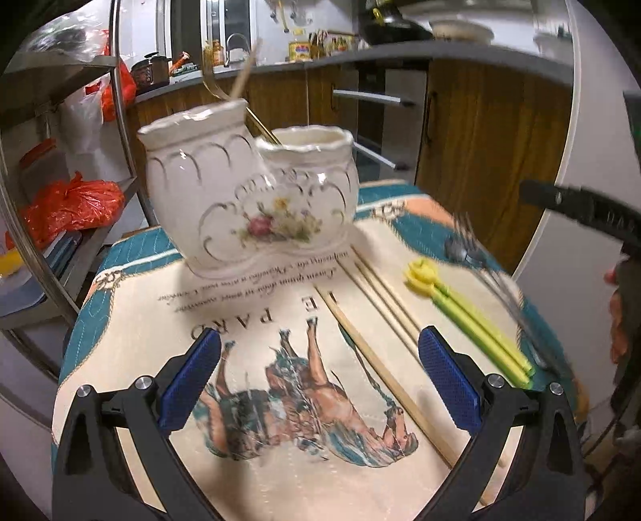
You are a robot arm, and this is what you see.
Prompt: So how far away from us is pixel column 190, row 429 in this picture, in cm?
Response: 10.5 centimetres.

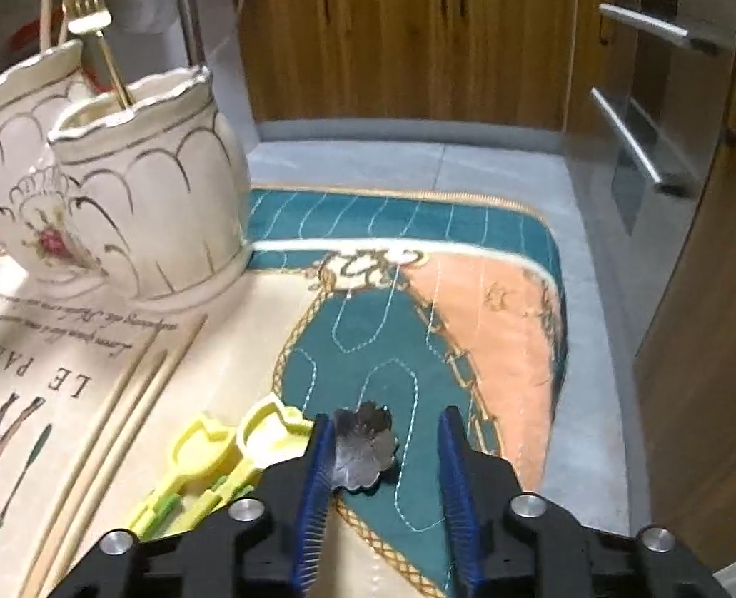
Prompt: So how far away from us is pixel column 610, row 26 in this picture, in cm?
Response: 75.7 centimetres.

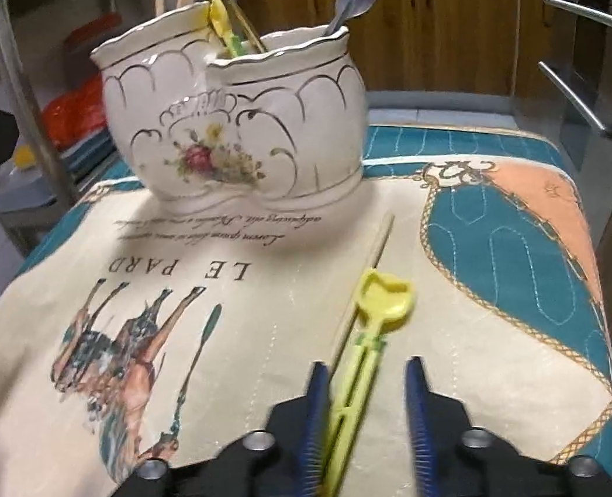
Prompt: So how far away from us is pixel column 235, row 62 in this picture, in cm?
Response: 15.8 centimetres.

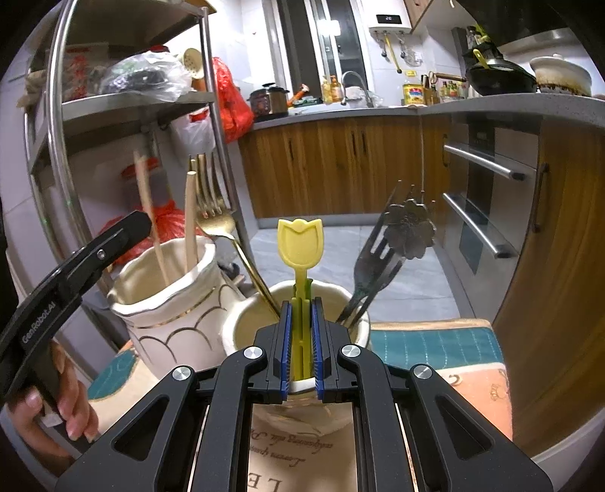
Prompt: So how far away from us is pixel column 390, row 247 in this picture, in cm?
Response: 10.8 centimetres.

